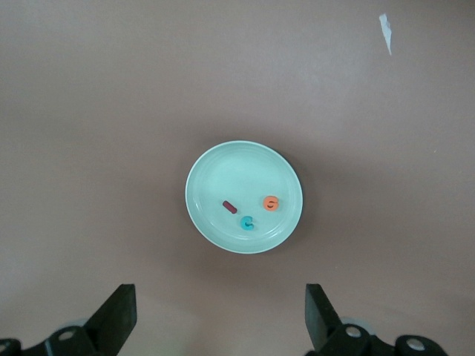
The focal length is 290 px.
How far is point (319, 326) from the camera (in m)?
0.121
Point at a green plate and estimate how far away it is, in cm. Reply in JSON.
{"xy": [238, 172], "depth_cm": 48.8}
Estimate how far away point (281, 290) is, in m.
0.538
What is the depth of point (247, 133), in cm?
47.4
